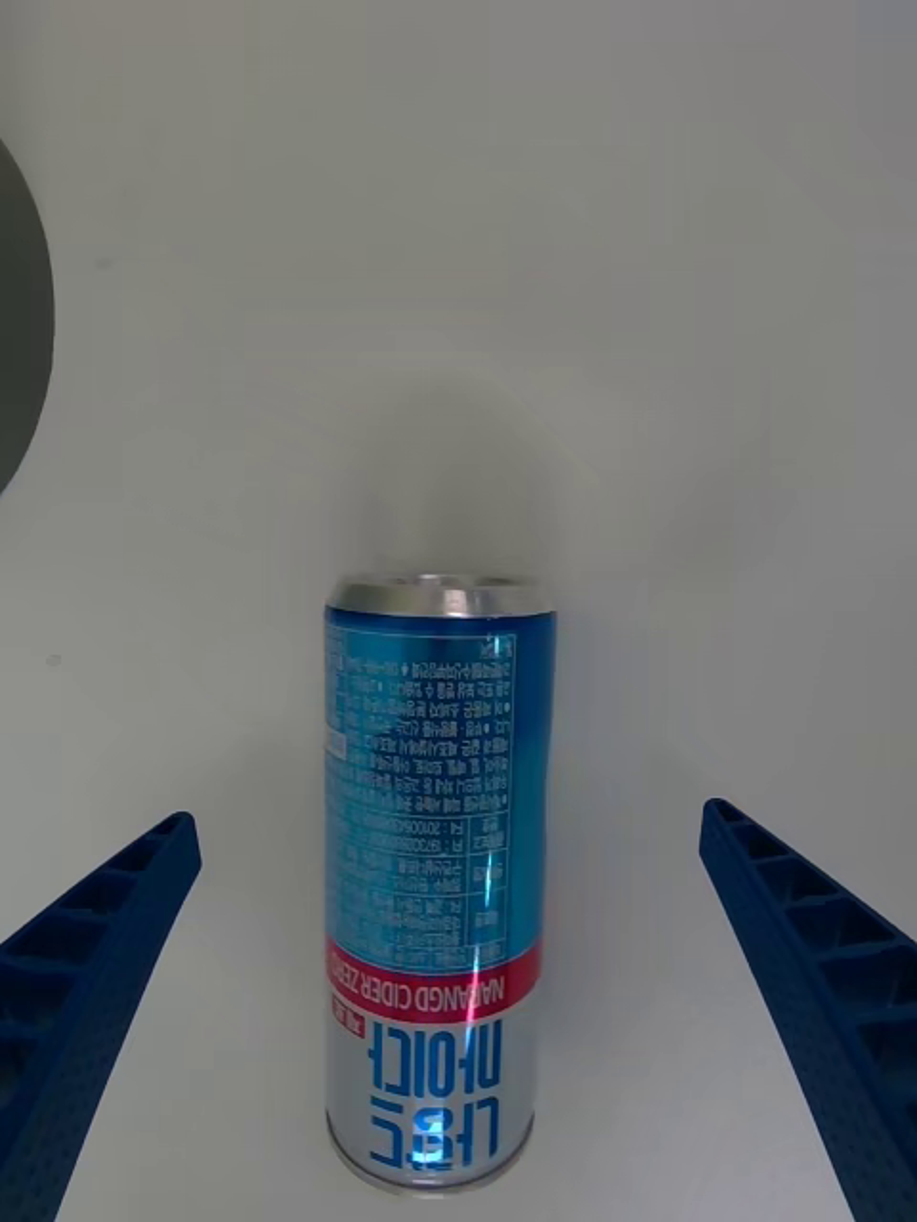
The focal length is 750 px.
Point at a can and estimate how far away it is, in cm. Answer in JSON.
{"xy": [440, 722], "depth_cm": 15.0}
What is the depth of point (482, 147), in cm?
18.2
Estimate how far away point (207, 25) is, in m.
0.20
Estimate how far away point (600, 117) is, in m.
0.17
